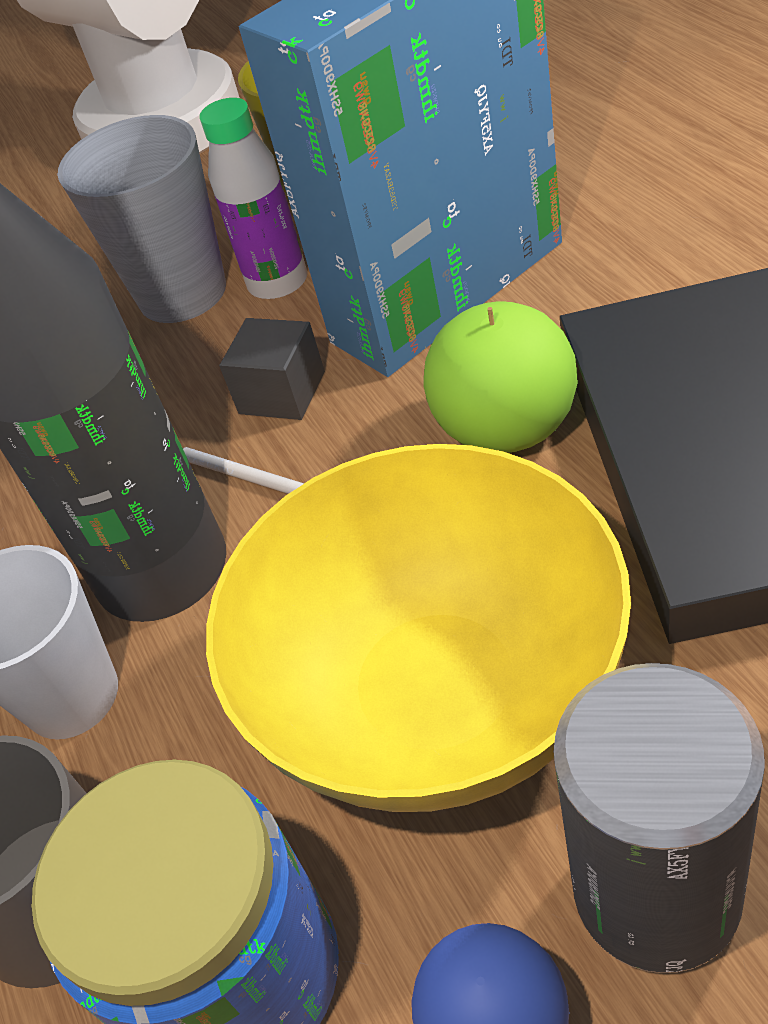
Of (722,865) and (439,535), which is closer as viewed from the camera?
(722,865)

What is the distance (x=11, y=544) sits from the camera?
2.106 ft

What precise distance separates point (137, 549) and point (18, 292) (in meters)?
0.15

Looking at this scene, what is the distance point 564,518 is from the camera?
20.19 inches

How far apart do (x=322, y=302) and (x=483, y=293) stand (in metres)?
0.10

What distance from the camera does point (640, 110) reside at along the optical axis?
0.81 metres

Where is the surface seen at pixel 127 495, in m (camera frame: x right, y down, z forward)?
(-0.120, -0.008, 0.519)

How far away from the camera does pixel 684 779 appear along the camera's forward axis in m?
0.35

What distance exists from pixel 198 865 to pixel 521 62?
0.47 metres

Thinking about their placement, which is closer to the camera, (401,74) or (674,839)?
(674,839)

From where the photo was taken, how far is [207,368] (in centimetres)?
71.3

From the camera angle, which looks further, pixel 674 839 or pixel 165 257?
pixel 165 257

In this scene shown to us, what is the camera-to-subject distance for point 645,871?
13.88 inches

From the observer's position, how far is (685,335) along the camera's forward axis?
1.993 ft

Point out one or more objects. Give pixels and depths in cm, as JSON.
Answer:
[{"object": "bowl", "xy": [417, 625], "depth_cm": 54.7}, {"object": "cup", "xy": [62, 664], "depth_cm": 50.2}]

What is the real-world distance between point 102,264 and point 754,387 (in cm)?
47.8

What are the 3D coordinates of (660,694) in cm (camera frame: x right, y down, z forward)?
(9.1, 6.0, 36.6)

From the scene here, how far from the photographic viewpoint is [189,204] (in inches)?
27.18
